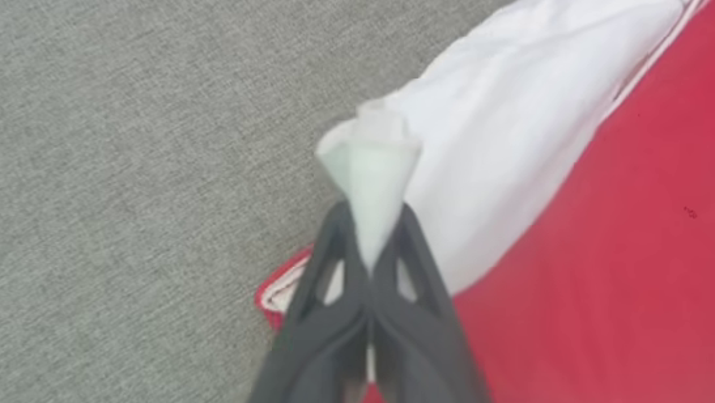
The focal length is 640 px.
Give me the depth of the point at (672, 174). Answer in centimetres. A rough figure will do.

22 cm

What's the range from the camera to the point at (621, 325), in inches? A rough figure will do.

8 in

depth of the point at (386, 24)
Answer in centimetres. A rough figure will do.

24 cm

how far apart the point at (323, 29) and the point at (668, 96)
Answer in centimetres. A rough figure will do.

13 cm

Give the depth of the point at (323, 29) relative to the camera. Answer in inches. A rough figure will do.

9 in

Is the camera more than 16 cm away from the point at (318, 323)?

nope

